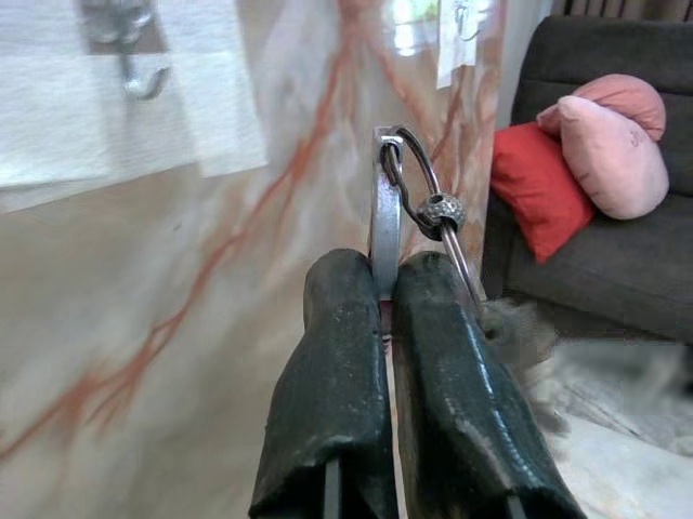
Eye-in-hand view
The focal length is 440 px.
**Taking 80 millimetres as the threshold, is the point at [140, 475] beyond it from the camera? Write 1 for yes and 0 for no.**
1

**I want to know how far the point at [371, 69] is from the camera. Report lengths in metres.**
It's 0.238 metres away.

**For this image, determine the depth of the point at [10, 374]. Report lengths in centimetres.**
Depth: 11.4 centimetres.

